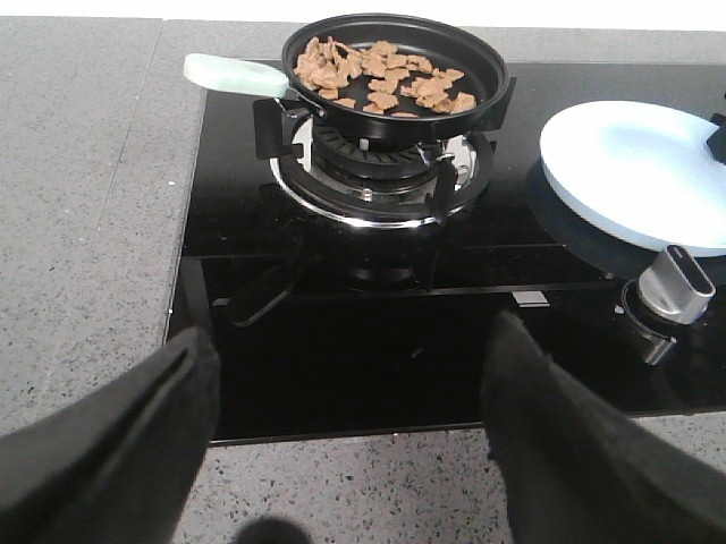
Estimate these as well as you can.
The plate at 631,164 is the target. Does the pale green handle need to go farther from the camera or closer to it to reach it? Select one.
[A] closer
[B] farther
B
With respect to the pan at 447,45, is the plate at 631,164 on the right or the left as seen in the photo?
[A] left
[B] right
B
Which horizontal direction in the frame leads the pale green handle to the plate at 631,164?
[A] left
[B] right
B
